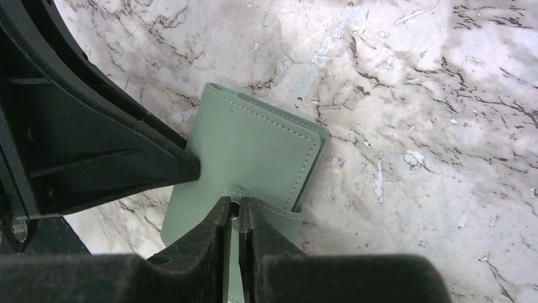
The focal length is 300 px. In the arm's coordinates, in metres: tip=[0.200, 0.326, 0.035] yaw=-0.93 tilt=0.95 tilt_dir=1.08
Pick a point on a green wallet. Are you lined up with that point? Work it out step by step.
Green wallet: at (256, 145)
Spot straight below the gripper: (260, 196)
Error right in the picture: about 0.007 m
Error up in the picture: about 0.030 m
Picture right, in the arm's axes = (cos(yaw), sin(yaw)) = (cos(-0.93), sin(-0.93)) = (0.598, -0.802)
Picture up, in the arm's axes = (-sin(yaw), cos(yaw)) = (0.802, 0.598)
Move = error right * picture right + error up * picture up = 0.007 * (0.598, -0.802) + 0.030 * (0.802, 0.598) = (0.028, 0.012) m
Target = tip + move = (0.200, 0.326) + (0.028, 0.012) = (0.228, 0.338) m
Distance to move = sqrt(0.028^2 + 0.012^2) = 0.030 m
Lined up (within 0.02 m)? 0.030 >= 0.02, so no
